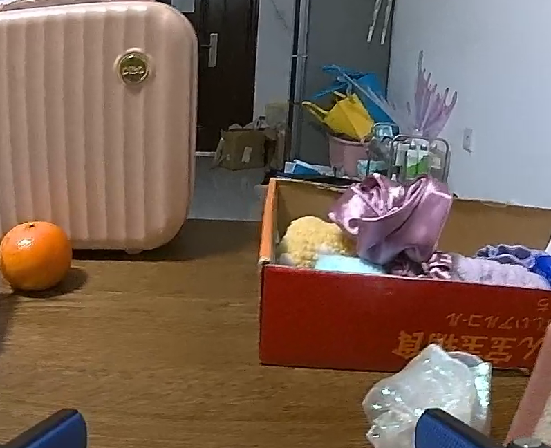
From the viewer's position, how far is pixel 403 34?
2.695 metres

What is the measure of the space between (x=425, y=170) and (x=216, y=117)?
3110 mm

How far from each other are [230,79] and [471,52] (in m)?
3.111

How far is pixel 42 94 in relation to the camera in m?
0.414

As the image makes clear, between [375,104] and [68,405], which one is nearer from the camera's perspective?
[68,405]

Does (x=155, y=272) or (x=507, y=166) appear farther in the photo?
(x=507, y=166)

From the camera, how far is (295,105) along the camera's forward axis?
302.0 centimetres

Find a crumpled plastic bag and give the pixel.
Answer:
(428, 398)

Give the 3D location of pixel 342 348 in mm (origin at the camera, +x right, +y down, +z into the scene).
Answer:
(43, 78, 320)

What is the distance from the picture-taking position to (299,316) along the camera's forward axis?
312 millimetres

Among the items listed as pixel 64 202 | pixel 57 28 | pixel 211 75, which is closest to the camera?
pixel 57 28

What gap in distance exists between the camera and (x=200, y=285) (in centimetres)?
43.5

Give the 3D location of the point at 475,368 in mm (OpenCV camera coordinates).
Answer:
(102, 70, 241)

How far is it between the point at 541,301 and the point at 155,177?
1.076 feet

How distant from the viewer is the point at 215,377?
31.0 centimetres

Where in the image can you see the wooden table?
(187, 377)

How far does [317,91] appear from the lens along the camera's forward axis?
2.945 meters

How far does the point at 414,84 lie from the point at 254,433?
97.67 inches

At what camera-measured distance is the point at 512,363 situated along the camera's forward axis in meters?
0.321
